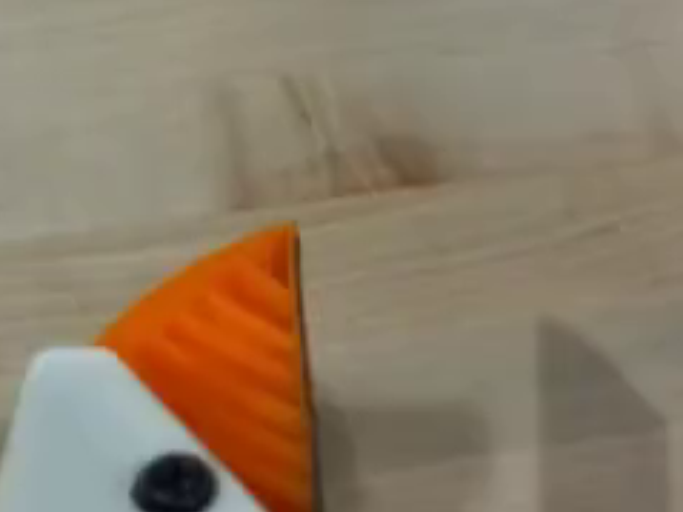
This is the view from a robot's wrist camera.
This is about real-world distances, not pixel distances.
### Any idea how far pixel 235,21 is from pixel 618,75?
0.101 meters

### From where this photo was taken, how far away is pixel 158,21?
0.260 meters

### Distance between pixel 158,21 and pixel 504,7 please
0.090 meters

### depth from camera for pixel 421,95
0.267 meters

